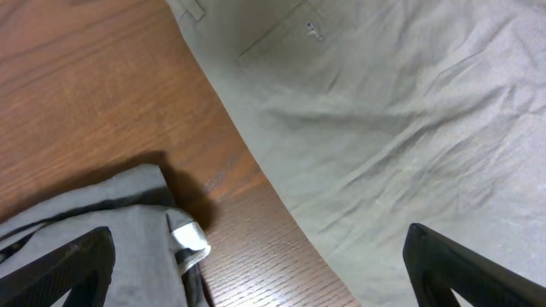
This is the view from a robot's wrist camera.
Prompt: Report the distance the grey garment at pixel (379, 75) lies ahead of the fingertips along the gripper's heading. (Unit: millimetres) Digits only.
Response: 181

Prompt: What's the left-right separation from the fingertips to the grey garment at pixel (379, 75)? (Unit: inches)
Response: right: 4.1

